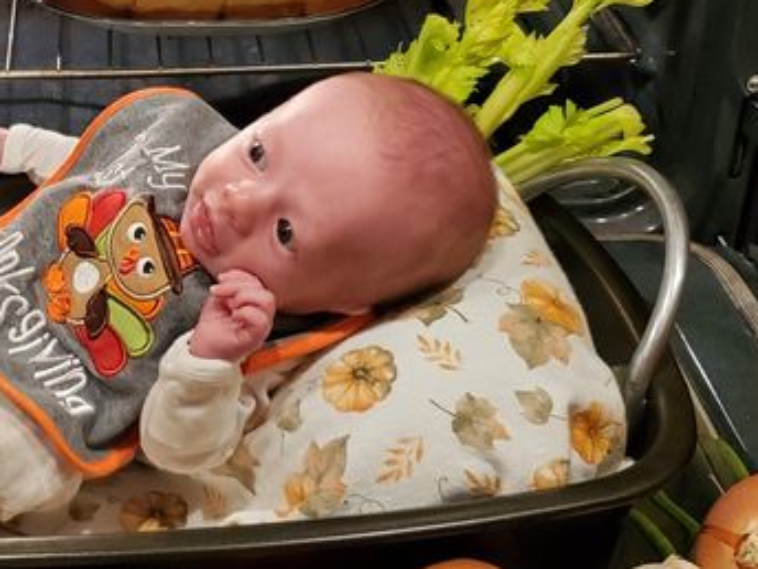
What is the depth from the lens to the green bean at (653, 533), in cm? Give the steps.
Edges: (633, 507), (673, 557)
Actual size across the view ≈ 4.5 cm
Size in pixels = √((673 − 633)² + (557 − 507)²) = 64 px
Focal length ≈ 1530 px
Depth = focal length × actual size / size in pixels = 1530 × 4.5 / 64 = 107.6 cm
